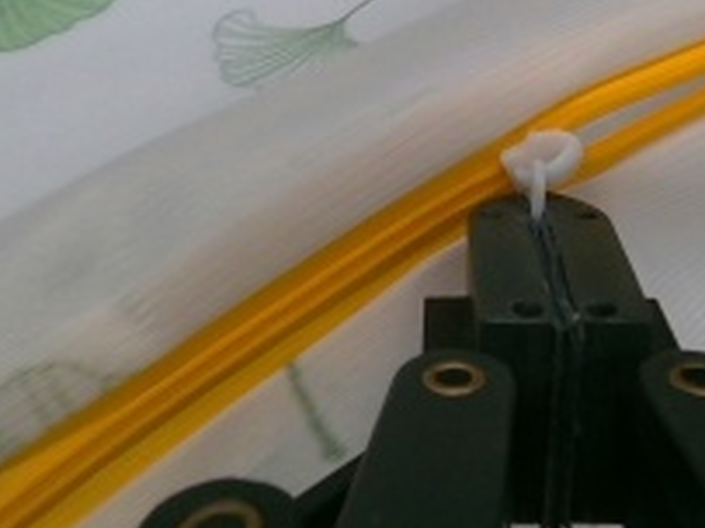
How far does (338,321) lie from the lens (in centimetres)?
10.6

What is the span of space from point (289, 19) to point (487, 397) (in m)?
0.140

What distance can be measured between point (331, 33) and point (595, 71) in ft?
0.323

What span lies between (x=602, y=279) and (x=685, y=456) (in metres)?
0.027

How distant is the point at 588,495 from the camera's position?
0.262ft

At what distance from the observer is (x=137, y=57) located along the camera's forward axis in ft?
0.587

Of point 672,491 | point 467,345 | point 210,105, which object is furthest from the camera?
point 210,105

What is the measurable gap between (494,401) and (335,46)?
0.132 m

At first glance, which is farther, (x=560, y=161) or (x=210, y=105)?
(x=210, y=105)

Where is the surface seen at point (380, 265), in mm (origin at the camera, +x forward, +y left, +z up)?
(105, -4, 0)

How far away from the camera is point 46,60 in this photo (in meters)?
0.178

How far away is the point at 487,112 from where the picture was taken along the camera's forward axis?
0.314 ft

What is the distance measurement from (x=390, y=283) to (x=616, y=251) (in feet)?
0.109

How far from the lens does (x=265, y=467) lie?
0.100 meters

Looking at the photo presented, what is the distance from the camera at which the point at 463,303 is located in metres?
0.092

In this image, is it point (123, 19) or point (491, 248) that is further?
point (123, 19)

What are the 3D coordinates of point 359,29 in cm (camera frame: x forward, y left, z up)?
(18.6, -0.2, 5.8)

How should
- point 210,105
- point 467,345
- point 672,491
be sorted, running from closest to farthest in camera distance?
point 672,491 → point 467,345 → point 210,105

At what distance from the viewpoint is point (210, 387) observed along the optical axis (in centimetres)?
10.1

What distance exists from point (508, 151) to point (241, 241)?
1.49 inches

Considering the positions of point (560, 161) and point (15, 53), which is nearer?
point (560, 161)

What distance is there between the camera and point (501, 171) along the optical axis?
0.106m

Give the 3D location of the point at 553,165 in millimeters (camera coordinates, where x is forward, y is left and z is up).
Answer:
(102, -28, 14)
